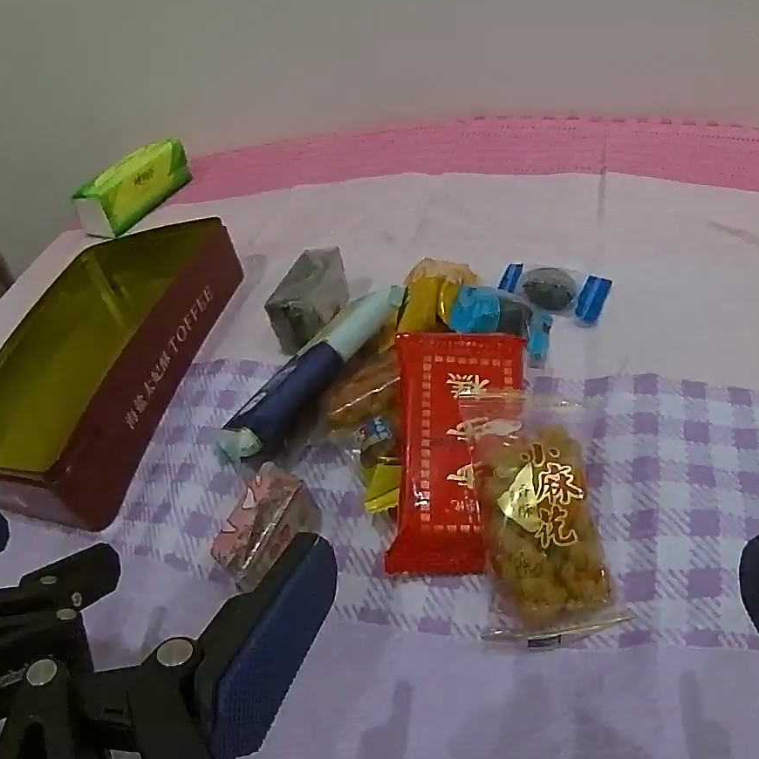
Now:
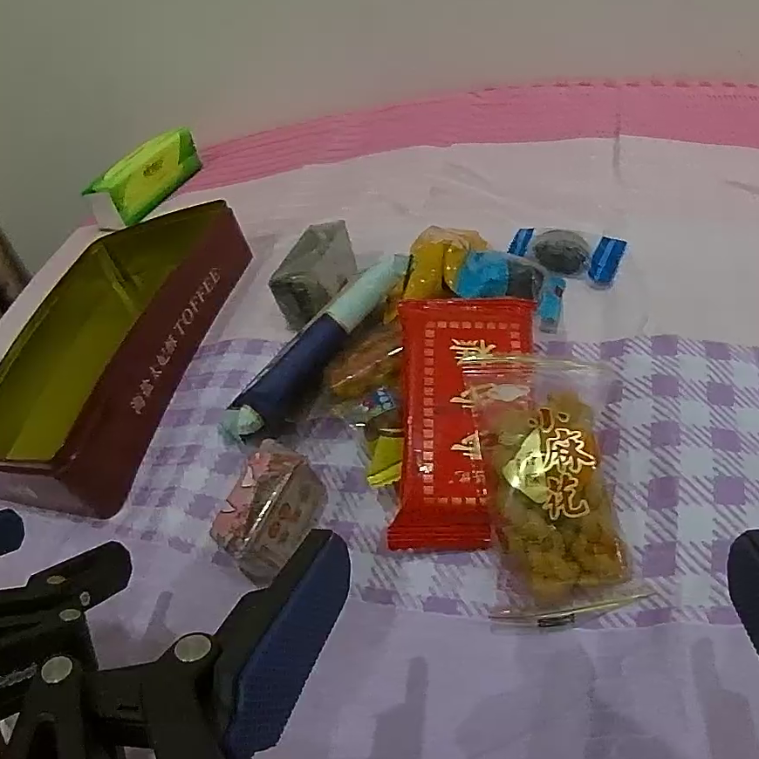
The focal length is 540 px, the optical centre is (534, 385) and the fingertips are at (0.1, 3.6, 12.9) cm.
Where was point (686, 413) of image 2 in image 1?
[665, 449]
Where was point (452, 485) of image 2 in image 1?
[448, 513]
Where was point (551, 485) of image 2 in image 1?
[543, 516]
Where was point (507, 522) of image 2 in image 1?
[500, 549]
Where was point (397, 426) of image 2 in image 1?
[394, 454]
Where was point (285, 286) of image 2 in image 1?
[281, 310]
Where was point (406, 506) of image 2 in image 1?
[404, 532]
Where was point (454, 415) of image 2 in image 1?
[449, 447]
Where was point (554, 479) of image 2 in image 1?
[545, 510]
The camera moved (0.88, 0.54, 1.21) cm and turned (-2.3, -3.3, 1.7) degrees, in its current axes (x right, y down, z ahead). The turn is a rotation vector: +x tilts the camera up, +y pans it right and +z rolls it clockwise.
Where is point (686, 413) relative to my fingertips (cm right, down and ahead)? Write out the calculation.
In image 1: (665, 449)
Lens distortion: small
With the camera's turn undone = (665, 449) rotated by (2.3, 3.3, -1.7) degrees = (699, 424)
Parallax in x = 699 - 686 = 13 px
Pixels from centre = 699 - 534 = 165 px
Depth = (focal length · move right - pixels from centre · move ahead) / parallax = (540 · 0.88 - 165 · 1.21) / 13 = (475.2 - 199.65) / 13 = 275.55 / 13 = 21.2 cm
Right of the camera = (x - centre x) · depth / focal length = (686 - 534) · 21.2 / 540 = 6.0 cm
Down from the camera = (y - centre y) · depth / focal length = (413 - 385) · 21.2 / 540 = 1.1 cm
From the fingertips = (right, down, depth) - fingertips = (6.0, 1.1, 21.2) - (0.1, 3.6, 12.9) = (5.9, -2.5, 8.3) cm
Between the fingers? no
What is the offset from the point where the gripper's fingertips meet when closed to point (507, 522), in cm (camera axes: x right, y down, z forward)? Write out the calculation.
In image 1: (500, 549)
Lens distortion: small
With the camera's turn undone = (500, 549) rotated by (2.3, 3.3, -1.7) degrees = (536, 526)
Parallax in x = 536 - 507 = 29 px
Pixels from centre = 536 - 534 = 2 px
Depth = (focal length · move right - pixels from centre · move ahead) / parallax = (540 · 0.88 - 2 · 1.21) / 29 = (475.2 - 2.42) / 29 = 472.78 / 29 = 16.3 cm
Right of the camera = (x - centre x) · depth / focal length = (507 - 534) · 16.3 / 540 = -0.8 cm
Down from the camera = (y - centre y) · depth / focal length = (522 - 385) · 16.3 / 540 = 4.1 cm
From the fingertips = (right, down, depth) - fingertips = (-0.8, 4.1, 16.3) - (0.1, 3.6, 12.9) = (-0.9, 0.5, 3.4) cm
Between the fingers? no
